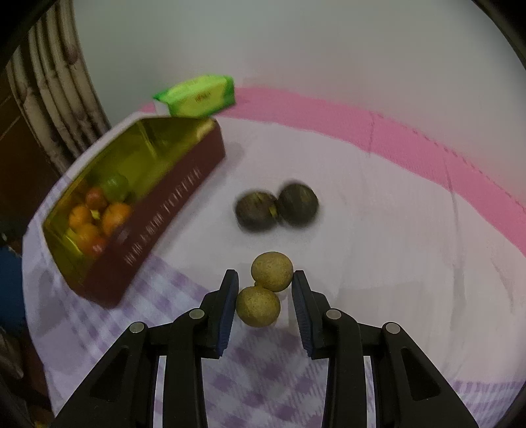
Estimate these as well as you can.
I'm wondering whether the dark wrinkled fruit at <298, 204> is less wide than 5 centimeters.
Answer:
Yes.
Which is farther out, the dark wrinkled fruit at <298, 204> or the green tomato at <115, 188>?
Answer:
The green tomato is farther.
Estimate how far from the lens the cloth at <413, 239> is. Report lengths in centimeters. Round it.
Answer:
Approximately 17 centimeters.
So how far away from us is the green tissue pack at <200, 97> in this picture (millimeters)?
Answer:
Depth: 285 millimeters.
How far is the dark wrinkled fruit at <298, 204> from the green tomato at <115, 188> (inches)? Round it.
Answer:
My estimate is 8 inches.
